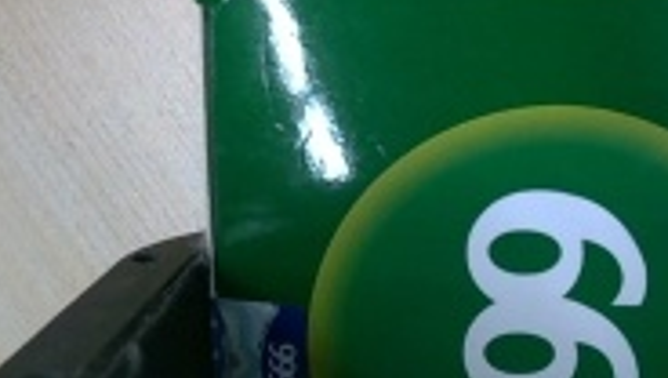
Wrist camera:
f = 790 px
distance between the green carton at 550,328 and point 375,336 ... 0.7 inches
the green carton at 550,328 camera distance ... 3.0 inches
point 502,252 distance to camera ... 2.9 inches
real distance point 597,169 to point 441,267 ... 0.7 inches
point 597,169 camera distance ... 2.8 inches
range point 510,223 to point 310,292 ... 0.8 inches
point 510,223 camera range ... 2.9 inches
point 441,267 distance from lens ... 3.0 inches
